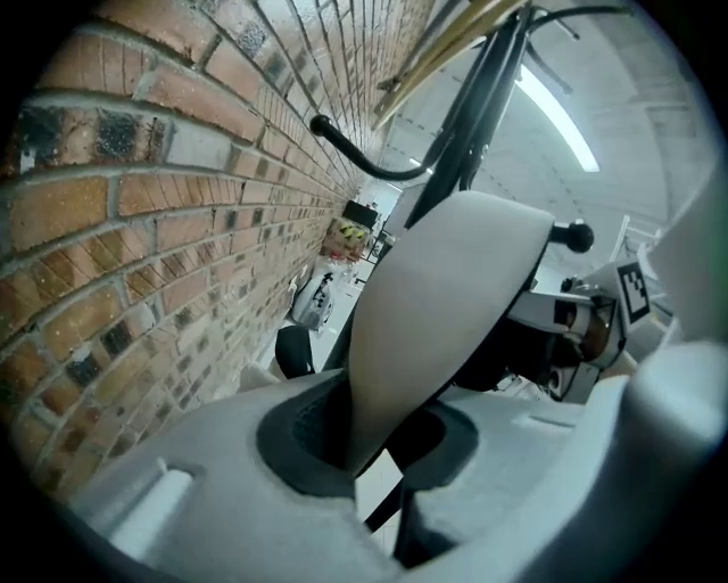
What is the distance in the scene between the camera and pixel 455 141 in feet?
0.41

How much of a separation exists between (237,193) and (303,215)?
0.48 meters

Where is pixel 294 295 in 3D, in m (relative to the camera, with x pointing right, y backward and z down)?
(-0.542, -1.272, 0.045)

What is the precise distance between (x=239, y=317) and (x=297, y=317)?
0.80 metres

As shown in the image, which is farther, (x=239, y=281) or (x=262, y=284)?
(x=262, y=284)

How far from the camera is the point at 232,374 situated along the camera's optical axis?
22.86 inches

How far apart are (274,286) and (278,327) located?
1.716 ft

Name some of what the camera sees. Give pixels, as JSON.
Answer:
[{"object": "pale grey shoulder strap", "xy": [444, 297]}]

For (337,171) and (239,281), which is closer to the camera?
(239,281)

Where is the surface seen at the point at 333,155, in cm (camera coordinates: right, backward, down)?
(-14.4, -68.9, -63.9)

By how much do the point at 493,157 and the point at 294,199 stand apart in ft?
11.30

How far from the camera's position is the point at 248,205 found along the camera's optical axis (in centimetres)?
32.9

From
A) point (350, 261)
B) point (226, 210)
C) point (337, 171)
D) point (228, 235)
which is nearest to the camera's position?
point (226, 210)

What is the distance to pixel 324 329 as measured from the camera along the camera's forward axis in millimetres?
1473

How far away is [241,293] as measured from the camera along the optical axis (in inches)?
18.78

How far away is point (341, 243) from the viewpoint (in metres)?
1.64

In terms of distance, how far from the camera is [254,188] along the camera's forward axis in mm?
317

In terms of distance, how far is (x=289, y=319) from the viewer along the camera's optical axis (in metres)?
1.35
